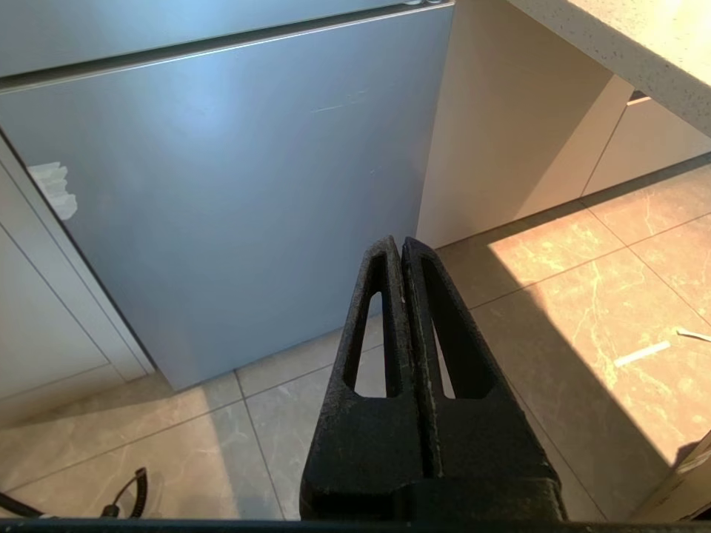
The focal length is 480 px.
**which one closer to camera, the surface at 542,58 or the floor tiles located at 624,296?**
surface at 542,58

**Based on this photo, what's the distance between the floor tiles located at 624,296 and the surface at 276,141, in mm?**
1115

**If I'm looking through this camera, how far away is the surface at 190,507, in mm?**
997

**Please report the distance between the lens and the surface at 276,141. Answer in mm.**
734

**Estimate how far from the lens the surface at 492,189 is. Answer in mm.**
1221

